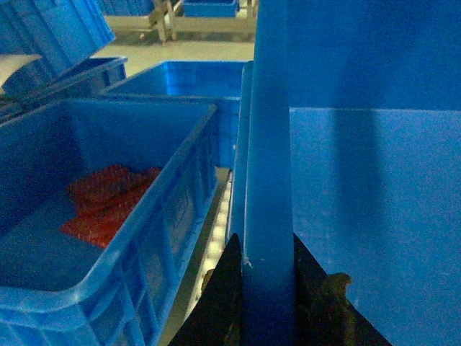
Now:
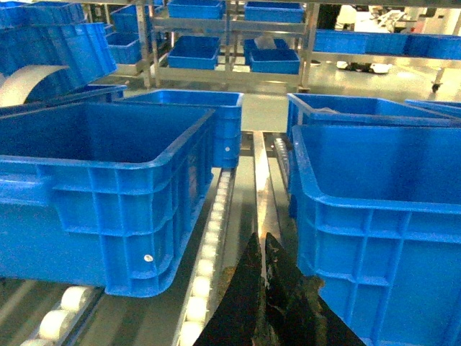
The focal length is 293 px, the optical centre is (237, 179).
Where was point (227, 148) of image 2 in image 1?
[234, 146]
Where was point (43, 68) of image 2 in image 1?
[16, 56]
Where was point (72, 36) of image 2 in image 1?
[50, 8]
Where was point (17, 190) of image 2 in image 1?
out of view
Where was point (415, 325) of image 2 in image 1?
out of view
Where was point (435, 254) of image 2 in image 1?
out of view
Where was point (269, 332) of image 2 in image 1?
on the gripper
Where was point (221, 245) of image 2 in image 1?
hidden
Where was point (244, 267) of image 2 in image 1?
on the gripper
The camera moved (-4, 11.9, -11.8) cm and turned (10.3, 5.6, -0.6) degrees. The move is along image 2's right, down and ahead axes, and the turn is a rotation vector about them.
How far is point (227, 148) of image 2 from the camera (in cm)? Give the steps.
Same point in image 1: (234, 146)
Lens distortion: small
Without the rotation = (234, 146) rotated by (-10.3, -5.6, 0.6) degrees = (205, 199)
Disparity in y = 199 - 148 = 51 px
Pixels from centre = 199 - 179 = 20 px
Depth = (focal length × move down - pixels from centre × move ahead) / disparity = (293 × 11.9 - 20 × (-11.8)) / 51 = (3486.7 - (-236)) / 51 = 3722.7 / 51 = 73.0 cm
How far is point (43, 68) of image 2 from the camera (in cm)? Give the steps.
Same point in image 1: (16, 56)
Lens distortion: small
Without the rotation = (16, 56) rotated by (-10.3, -5.6, 0.6) degrees = (-16, 105)
Disparity in x = -16 - 43 = -59 px
Pixels from centre = -16 - 237 = -253 px
Depth = (focal length × move right - pixels from centre × move ahead) / disparity = (293 × (-4) - (-253) × (-11.8)) / (-59) = (-1172 - 2985.4) / (-59) = -4157.4 / (-59) = 70.5 cm
